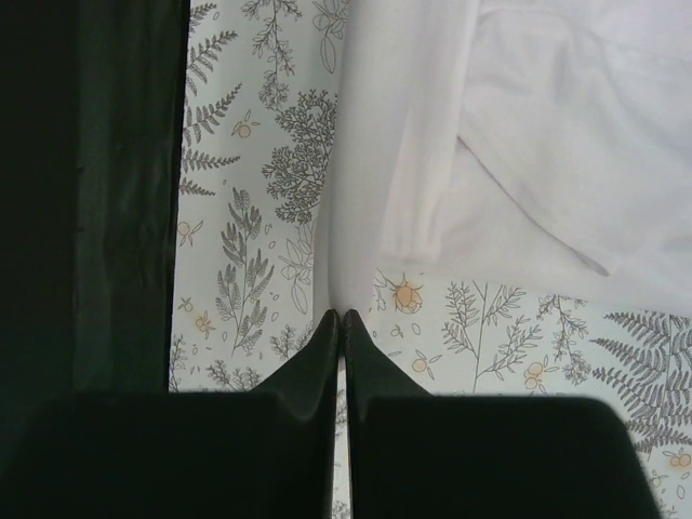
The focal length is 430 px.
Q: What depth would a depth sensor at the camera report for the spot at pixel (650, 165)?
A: It's about 25.6 centimeters away.
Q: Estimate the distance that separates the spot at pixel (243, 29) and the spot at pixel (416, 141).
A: It's about 12.2 centimeters.
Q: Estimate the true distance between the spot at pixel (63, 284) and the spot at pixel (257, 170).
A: Around 15.3 centimeters.
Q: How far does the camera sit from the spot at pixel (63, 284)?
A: I'd say 28.1 centimeters.
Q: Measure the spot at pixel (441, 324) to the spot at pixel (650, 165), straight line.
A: Straight line: 16.0 centimeters.
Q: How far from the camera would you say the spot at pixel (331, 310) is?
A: About 14.0 centimeters.
